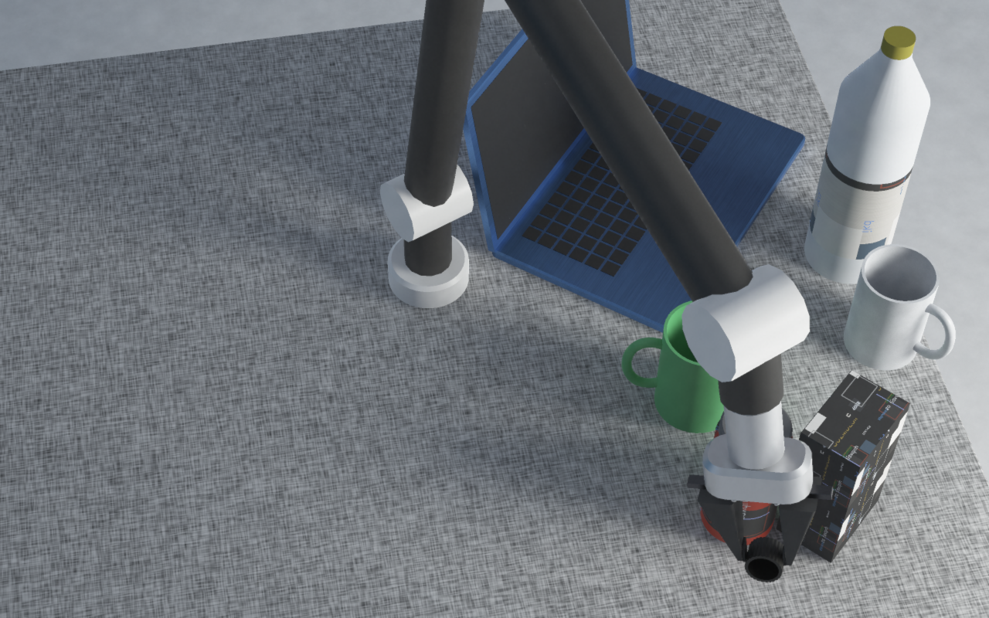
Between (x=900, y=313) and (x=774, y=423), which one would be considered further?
(x=900, y=313)

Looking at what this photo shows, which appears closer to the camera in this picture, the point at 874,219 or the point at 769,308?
the point at 769,308

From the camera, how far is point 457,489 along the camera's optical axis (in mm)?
1730

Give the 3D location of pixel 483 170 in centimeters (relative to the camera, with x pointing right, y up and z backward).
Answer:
(-1.1, 14.2, -183.2)

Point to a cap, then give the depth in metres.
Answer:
(765, 559), 1.502 metres

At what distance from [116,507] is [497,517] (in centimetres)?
36.4

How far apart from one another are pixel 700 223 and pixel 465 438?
20.11 inches

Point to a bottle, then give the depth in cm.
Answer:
[868, 159], 175.2 cm

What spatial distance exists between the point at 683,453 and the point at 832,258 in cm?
28.2

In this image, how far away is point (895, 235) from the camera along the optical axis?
9.674 feet

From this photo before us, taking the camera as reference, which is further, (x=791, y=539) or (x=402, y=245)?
(x=402, y=245)

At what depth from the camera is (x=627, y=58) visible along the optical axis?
2.054 metres

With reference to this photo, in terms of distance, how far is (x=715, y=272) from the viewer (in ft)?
4.335

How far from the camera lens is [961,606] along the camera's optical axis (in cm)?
165.6

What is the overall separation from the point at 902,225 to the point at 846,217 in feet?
3.886

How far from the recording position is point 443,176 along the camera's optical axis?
1.723 meters

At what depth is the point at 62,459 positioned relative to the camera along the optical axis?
1746 mm

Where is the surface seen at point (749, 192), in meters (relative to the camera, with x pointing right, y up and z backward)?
(0.278, 0.127, -1.961)

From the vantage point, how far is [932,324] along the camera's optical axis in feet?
9.294
